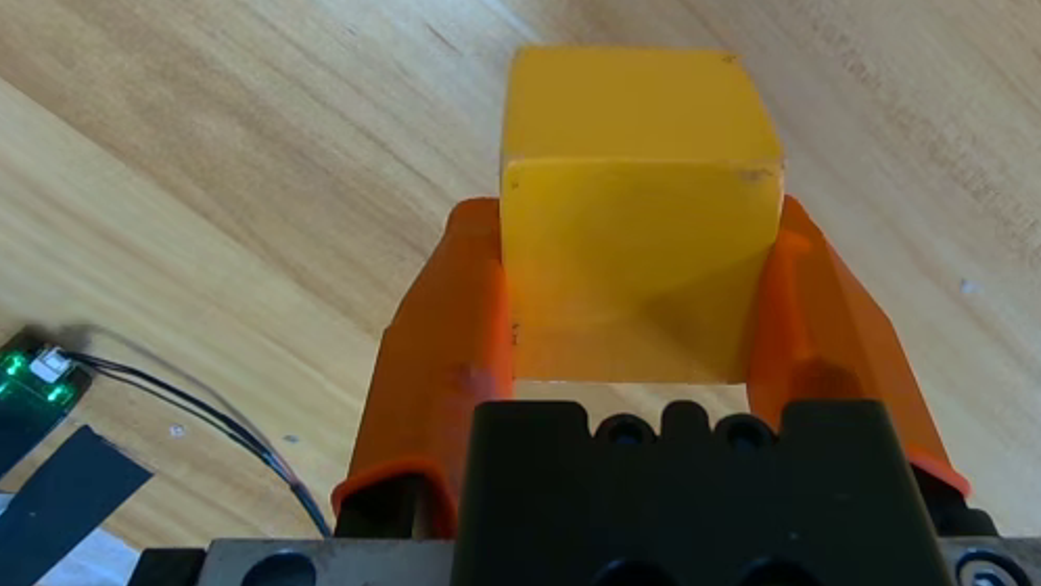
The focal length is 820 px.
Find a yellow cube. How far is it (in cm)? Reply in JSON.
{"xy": [640, 195], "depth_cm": 11.7}
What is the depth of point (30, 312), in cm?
21.5
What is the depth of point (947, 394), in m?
0.23
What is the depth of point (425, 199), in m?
0.20
